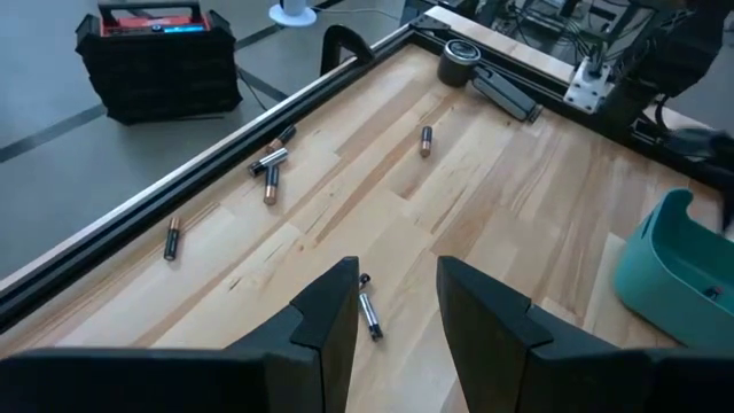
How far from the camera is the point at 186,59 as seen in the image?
57.65 inches

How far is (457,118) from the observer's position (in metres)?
0.560

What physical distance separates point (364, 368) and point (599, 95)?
23.40 inches

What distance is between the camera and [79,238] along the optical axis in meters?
0.335

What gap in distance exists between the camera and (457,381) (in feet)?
1.065

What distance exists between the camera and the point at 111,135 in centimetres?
155.7

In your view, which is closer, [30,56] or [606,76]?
[606,76]

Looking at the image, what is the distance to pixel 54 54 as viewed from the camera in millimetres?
1823

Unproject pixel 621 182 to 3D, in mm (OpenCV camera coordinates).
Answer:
(361, -39, 529)

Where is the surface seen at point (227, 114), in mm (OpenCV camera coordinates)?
(-670, -452, 1748)

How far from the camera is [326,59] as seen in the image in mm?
628

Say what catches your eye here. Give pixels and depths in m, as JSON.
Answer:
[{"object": "batteries", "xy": [272, 169], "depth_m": 0.428}]

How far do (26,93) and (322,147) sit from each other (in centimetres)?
191.7

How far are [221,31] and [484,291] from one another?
5.452 feet

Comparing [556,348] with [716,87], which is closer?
[556,348]

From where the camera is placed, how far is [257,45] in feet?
7.159

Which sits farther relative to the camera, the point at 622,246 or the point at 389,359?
the point at 622,246

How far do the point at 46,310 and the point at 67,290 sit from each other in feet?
0.064
